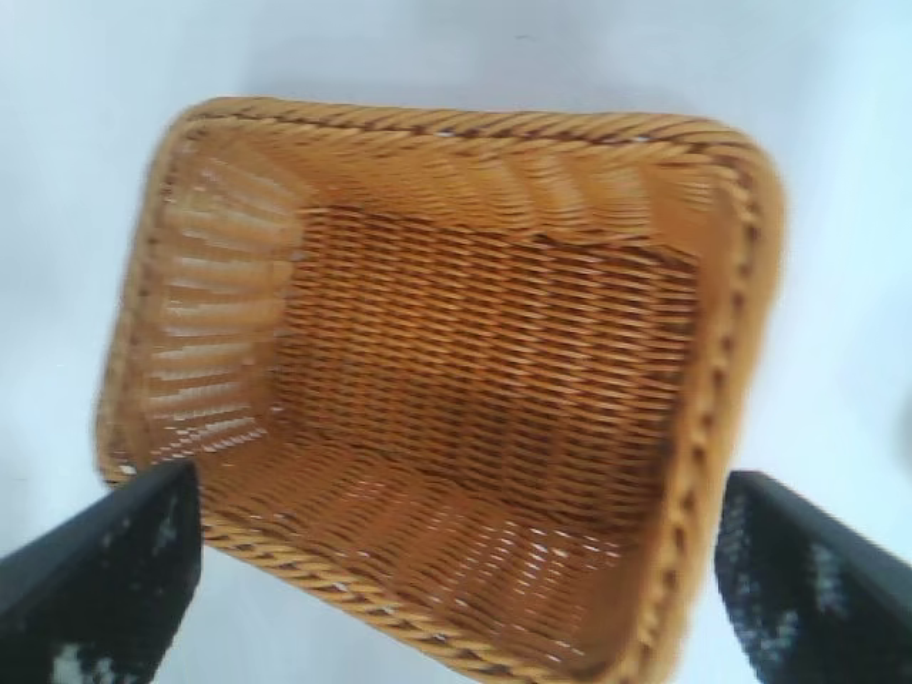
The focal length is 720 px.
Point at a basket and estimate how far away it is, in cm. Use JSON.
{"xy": [442, 345], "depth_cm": 34.7}
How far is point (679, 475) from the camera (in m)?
0.214
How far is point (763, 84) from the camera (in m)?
0.287
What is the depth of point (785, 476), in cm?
28.1
